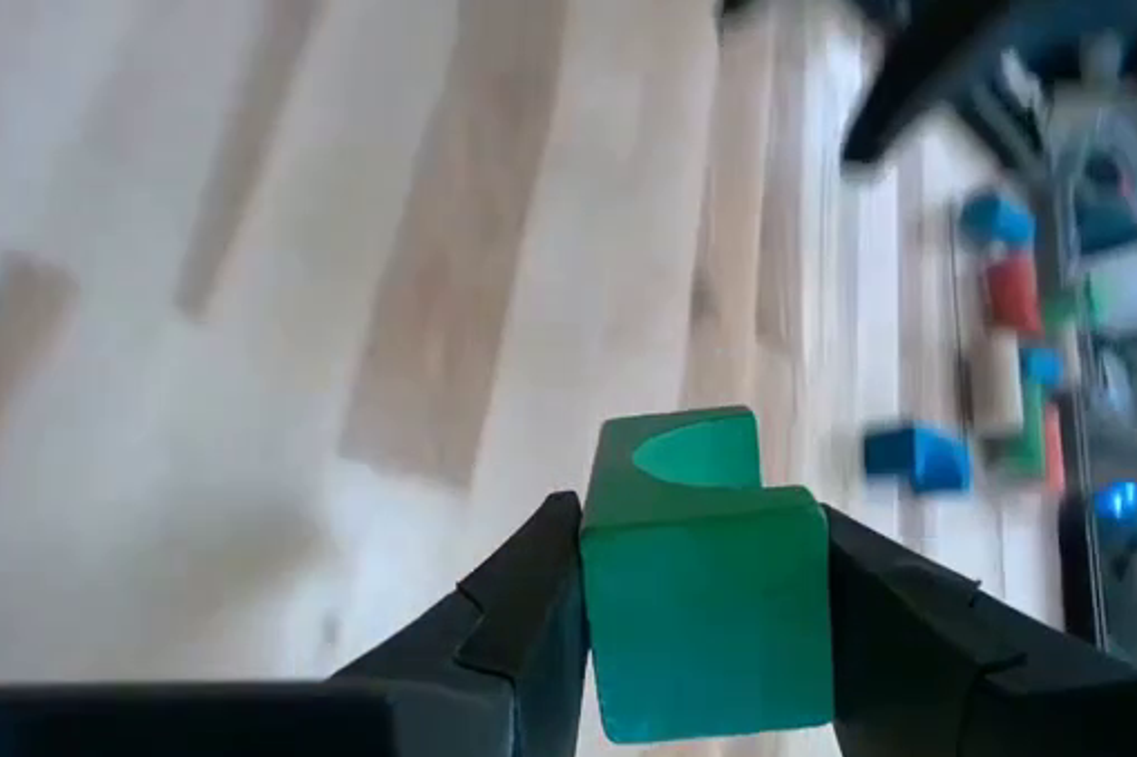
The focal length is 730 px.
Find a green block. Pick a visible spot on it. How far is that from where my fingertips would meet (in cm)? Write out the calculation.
Where the fingertips would meet: pixel (699, 530), depth ≈ 10.9 cm
Green block: pixel (702, 543), depth ≈ 8.5 cm
Forward = object depth - fingertip depth = 8.5 - 10.9 = -2.4 cm
Right of the fingertips ≈ -0.2 cm
Down from the fingertips ≈ -0.3 cm
Total distance = sqrt(forward^2 + right^2 + down^2) = sqrt((-2.4)^2 + (-0.2)^2 + (-0.3)^2) = 2.4 cm
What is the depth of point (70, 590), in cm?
16.7
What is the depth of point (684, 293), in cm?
32.8
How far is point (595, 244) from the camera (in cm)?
29.9
